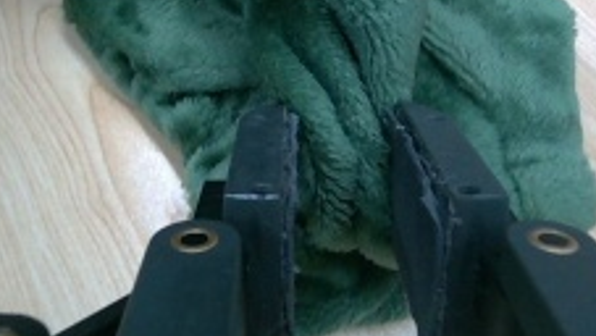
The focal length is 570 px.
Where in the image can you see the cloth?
(342, 45)

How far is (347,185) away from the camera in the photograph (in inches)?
3.93

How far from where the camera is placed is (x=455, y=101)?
0.424 feet

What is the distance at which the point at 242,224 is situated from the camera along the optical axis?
0.248 ft

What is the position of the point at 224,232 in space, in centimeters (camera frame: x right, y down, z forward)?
(-0.9, 0.8, 7.2)

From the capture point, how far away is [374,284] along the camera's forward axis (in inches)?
4.83

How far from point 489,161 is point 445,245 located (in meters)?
0.044

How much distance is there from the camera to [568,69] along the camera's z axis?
0.145m

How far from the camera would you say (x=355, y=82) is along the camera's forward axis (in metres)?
0.106

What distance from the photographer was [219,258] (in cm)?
6.8

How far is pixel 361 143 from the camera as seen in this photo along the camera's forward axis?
0.340ft

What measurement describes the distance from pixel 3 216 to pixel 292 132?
112mm

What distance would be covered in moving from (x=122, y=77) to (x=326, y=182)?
10.1 cm

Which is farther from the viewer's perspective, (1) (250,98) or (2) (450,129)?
(1) (250,98)

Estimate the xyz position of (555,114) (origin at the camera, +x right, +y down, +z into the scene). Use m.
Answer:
(0.063, -0.013, 0.139)

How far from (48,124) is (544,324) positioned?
0.538 feet

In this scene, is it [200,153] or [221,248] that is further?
[200,153]

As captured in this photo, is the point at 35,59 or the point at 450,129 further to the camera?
the point at 35,59
